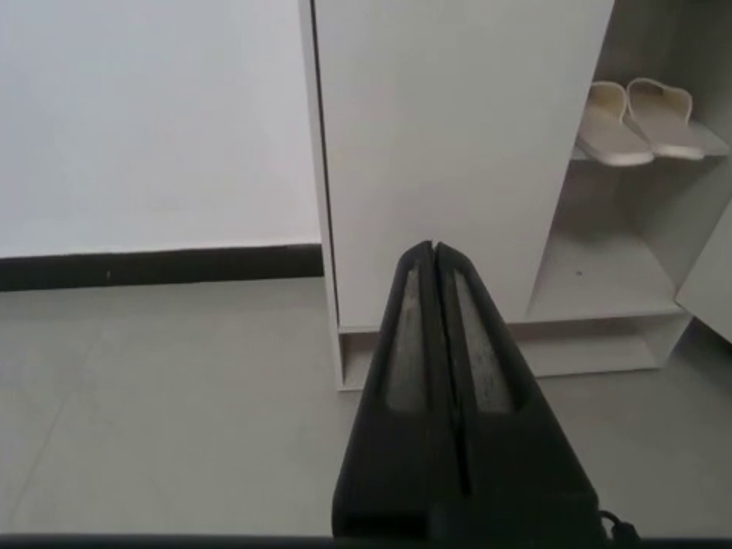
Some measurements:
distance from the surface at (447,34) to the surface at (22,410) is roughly 0.730m
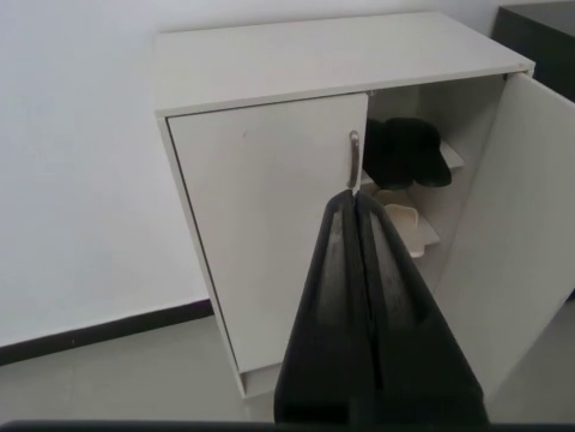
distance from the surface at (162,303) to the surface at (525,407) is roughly 0.927m
